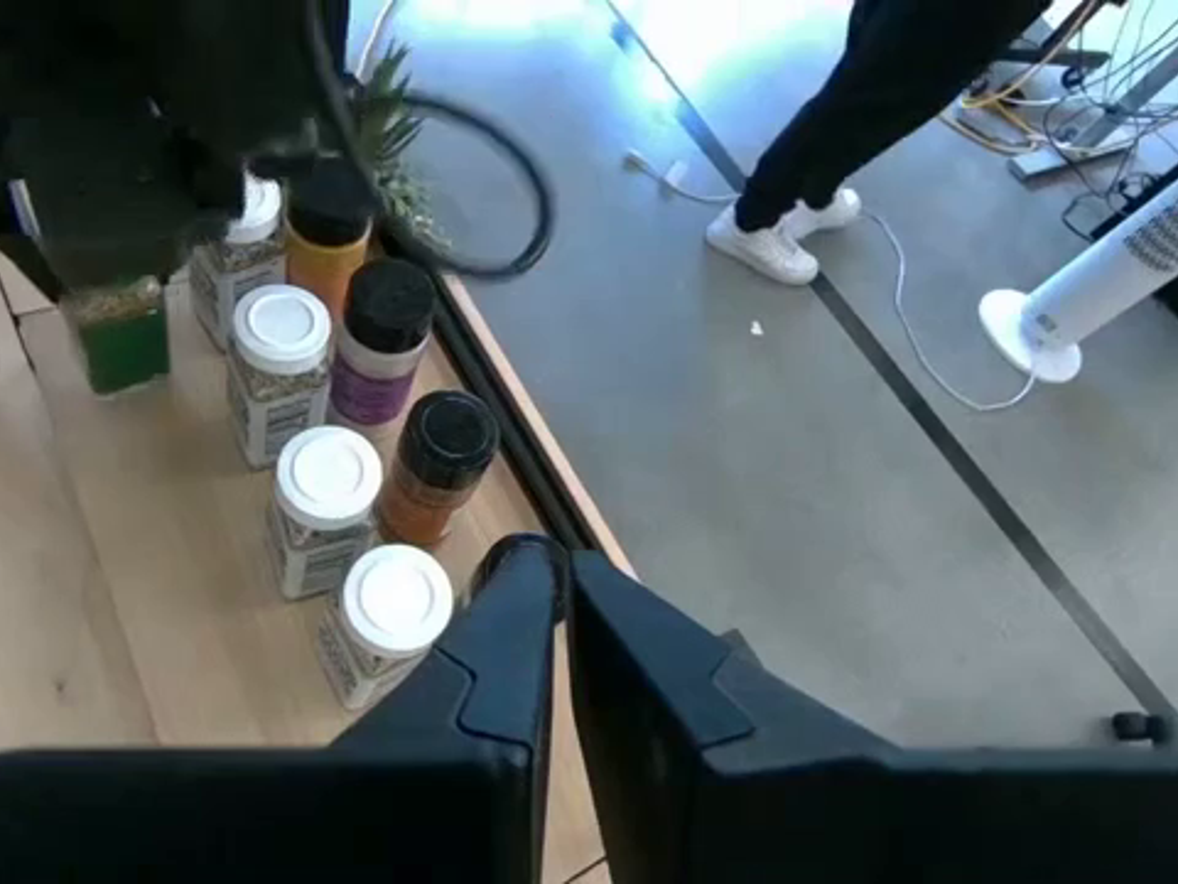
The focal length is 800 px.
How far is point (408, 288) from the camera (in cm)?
39.0
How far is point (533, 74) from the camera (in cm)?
211.6
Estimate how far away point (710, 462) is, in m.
1.60
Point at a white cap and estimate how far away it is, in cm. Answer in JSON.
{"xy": [398, 597], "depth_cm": 31.8}
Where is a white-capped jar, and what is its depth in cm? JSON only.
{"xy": [332, 467], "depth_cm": 33.8}
